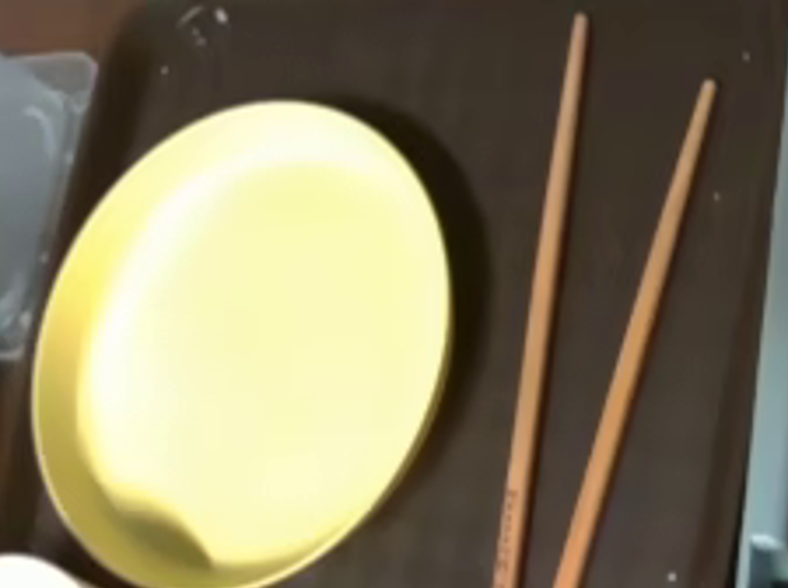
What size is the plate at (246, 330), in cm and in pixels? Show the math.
Real size ≈ 18.5 cm
Opposite edges: (127, 580), (355, 123)
Size in the image = √((355 − 127)² + (580 − 123)²) = 511 px
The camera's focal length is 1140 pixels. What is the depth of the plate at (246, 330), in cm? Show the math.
Distance = focal length × real size ÷ size in the image = 1140 × 18.5 ÷ 511 = 41.3 cm
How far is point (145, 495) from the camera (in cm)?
43.2
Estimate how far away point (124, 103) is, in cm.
47.8
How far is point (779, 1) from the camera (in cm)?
35.3
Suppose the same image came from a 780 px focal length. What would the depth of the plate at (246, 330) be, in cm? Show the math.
Distance = focal length × real size ÷ size in the image = 780 × 18.5 ÷ 511 = 28.2 cm
